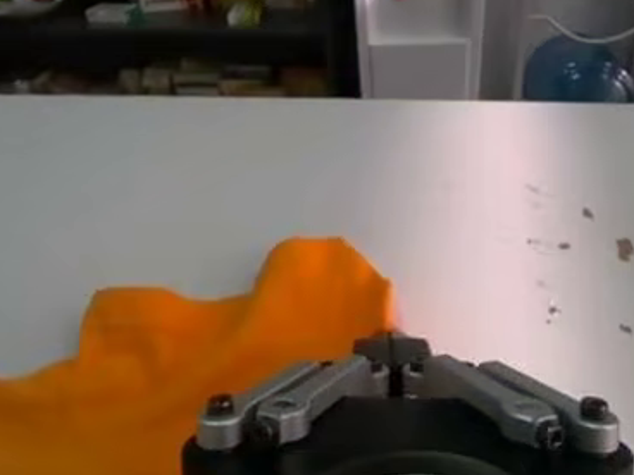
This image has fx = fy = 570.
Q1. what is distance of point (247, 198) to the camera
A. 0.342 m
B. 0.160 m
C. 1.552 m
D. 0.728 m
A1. A.

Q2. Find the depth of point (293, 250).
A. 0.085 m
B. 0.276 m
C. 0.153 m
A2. B.

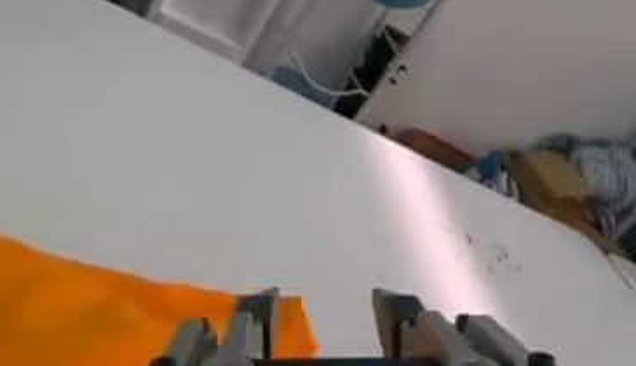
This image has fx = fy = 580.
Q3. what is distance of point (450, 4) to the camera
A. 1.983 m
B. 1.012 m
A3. A.

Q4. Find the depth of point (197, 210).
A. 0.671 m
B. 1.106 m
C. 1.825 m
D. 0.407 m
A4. D.

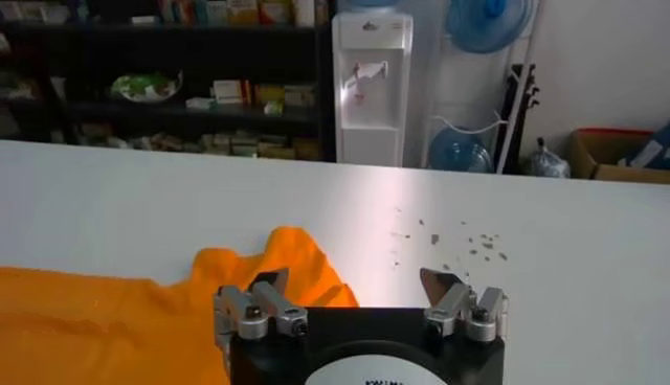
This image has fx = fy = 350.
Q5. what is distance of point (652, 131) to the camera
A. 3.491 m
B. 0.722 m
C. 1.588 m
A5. C.

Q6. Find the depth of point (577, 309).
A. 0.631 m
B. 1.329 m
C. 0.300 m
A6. C.

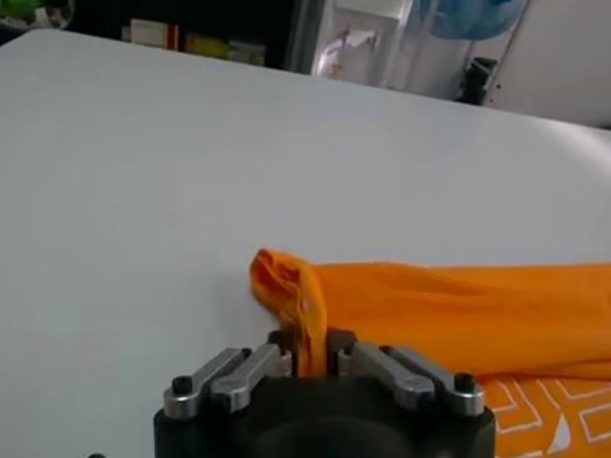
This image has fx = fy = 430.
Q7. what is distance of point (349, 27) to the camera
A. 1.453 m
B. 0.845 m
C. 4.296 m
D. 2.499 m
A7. A.

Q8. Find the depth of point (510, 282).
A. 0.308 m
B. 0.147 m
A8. A.

